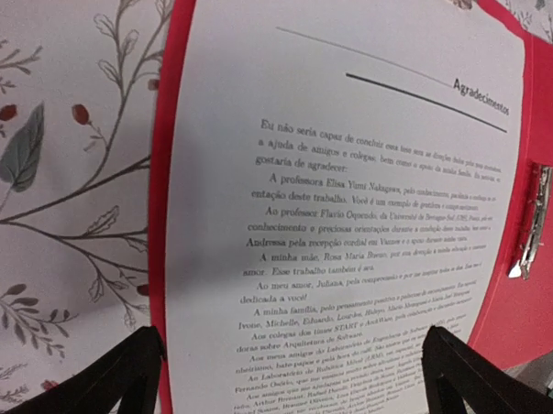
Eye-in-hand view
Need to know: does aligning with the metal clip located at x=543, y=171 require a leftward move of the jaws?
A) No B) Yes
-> A
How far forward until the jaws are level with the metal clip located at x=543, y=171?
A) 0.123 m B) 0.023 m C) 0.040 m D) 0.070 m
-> A
